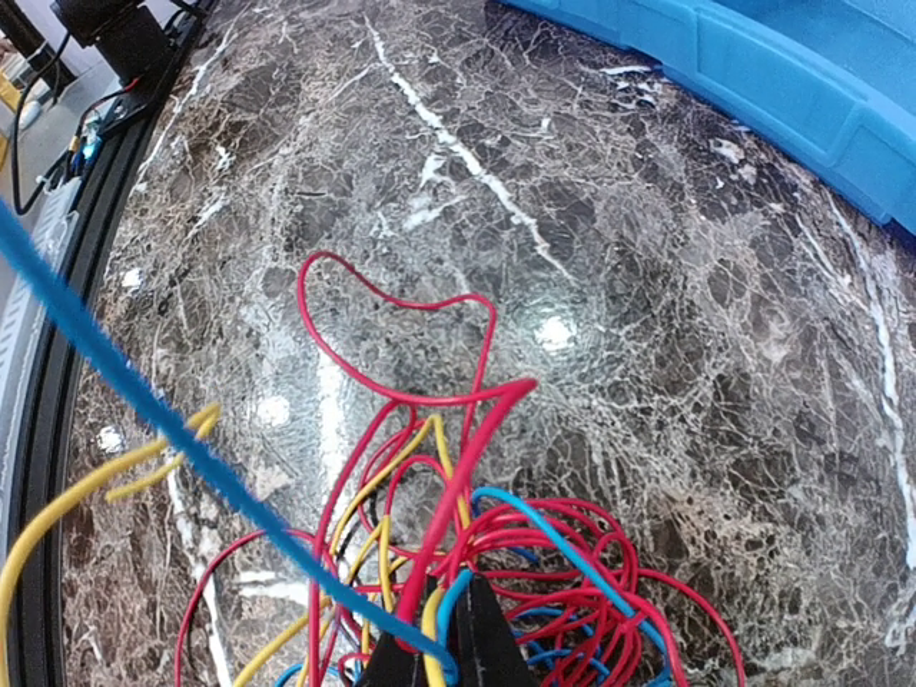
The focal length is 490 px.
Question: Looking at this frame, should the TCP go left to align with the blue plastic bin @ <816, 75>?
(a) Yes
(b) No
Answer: (b)

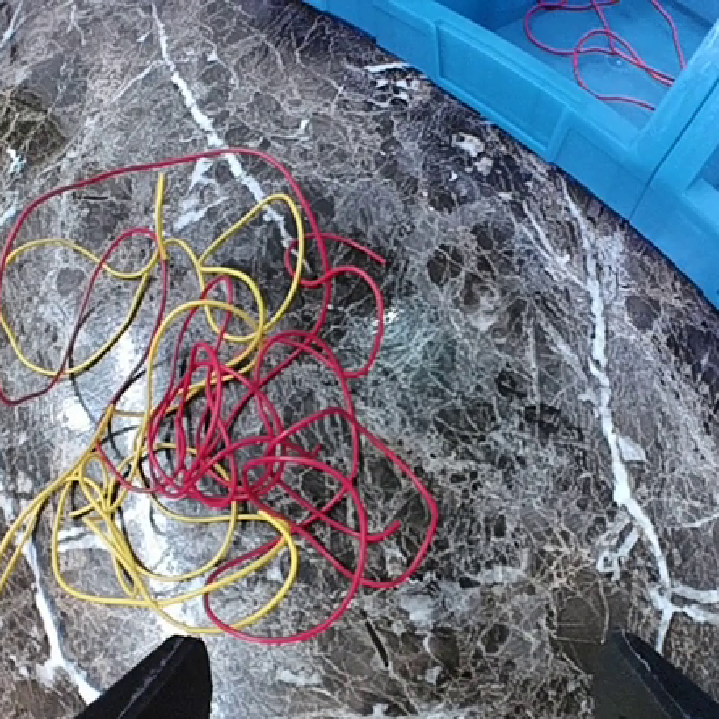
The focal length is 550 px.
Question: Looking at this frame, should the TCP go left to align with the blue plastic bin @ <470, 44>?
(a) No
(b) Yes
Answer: (a)

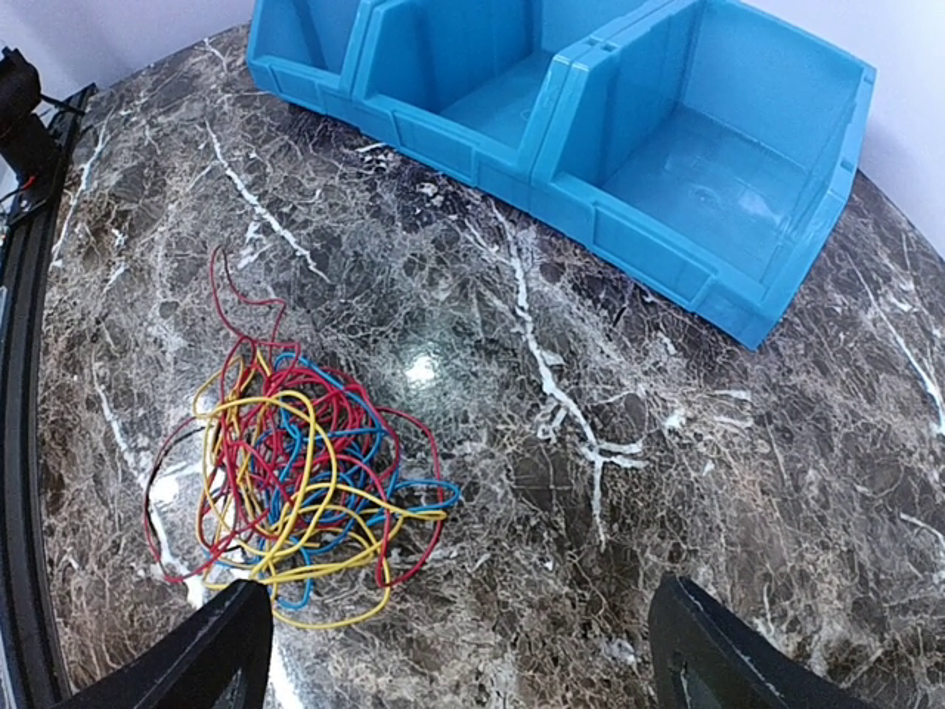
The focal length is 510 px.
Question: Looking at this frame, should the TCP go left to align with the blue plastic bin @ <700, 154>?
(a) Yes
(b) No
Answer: (b)

